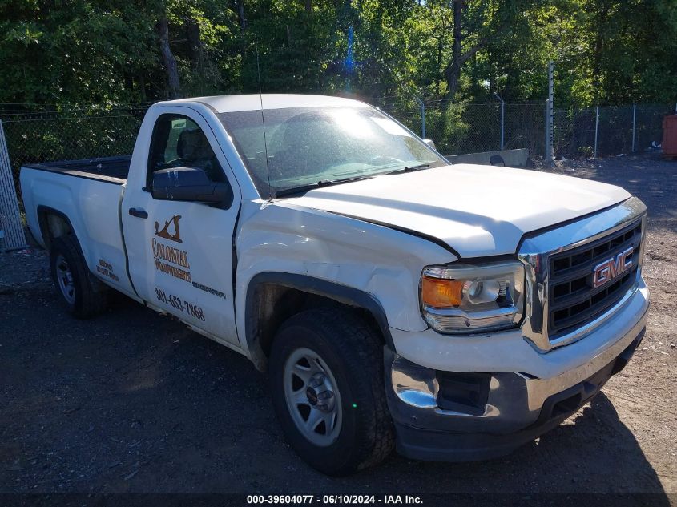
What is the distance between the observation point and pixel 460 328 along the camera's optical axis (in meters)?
2.51

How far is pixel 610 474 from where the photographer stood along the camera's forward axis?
3.05 metres

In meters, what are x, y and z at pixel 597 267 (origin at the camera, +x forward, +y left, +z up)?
(2.85, -1.26, -0.07)

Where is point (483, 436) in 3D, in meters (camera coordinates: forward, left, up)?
(2.59, -0.64, -0.81)

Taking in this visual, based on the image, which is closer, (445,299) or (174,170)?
(445,299)

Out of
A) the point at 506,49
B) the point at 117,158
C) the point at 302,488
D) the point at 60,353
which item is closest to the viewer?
the point at 302,488

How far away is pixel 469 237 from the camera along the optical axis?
2.54 meters

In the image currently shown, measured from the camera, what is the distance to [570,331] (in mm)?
2740

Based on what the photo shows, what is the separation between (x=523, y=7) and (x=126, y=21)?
11939mm

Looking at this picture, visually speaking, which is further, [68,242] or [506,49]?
[506,49]

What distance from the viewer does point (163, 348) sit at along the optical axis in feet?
16.4

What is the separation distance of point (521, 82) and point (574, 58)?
3.89m

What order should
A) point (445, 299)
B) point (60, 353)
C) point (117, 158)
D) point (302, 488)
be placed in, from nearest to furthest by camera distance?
point (445, 299), point (302, 488), point (60, 353), point (117, 158)

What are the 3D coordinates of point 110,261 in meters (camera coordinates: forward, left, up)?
(4.96, 1.94, -0.07)

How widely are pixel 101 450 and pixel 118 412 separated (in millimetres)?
457

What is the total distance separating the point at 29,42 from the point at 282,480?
409 inches

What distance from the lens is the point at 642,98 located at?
2388 cm

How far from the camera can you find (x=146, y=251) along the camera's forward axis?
4.32 metres

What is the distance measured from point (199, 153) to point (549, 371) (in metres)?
2.67

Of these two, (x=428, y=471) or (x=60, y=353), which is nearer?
(x=428, y=471)

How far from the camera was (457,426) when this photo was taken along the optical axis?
255 cm

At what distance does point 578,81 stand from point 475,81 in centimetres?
381

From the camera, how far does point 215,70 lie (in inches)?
664
